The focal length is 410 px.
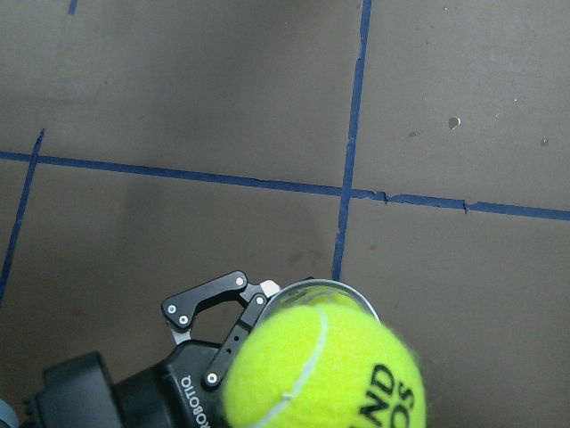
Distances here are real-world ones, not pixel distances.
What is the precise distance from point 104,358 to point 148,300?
8.2 cm

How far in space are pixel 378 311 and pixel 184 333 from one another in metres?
0.23

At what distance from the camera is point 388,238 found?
444mm

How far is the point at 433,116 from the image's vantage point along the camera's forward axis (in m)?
0.46

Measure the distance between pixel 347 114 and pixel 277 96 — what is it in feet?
0.29

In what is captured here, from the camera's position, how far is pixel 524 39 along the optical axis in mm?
460

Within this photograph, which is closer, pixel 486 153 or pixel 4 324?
pixel 486 153

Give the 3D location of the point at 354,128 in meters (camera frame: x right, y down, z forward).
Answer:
(0.079, -0.096, 0.471)

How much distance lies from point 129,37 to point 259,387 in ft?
1.74

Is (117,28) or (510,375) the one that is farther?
(117,28)

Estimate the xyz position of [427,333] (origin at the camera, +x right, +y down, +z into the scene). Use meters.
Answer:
(0.145, 0.123, 0.421)

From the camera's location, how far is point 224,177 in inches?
19.05

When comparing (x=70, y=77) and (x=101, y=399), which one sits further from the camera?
(x=70, y=77)

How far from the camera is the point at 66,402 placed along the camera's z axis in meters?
0.19

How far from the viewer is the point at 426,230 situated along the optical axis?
43.9 cm

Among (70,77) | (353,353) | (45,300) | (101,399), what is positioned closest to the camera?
(353,353)

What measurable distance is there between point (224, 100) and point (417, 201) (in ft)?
0.84

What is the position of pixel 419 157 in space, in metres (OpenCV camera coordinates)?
(0.147, -0.061, 0.454)

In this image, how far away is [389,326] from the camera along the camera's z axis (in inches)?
16.84

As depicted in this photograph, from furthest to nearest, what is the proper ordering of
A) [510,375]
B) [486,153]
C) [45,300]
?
[45,300], [486,153], [510,375]

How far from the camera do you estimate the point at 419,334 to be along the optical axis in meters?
0.42

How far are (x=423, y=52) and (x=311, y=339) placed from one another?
43.4cm

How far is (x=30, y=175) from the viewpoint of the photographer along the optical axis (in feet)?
1.72
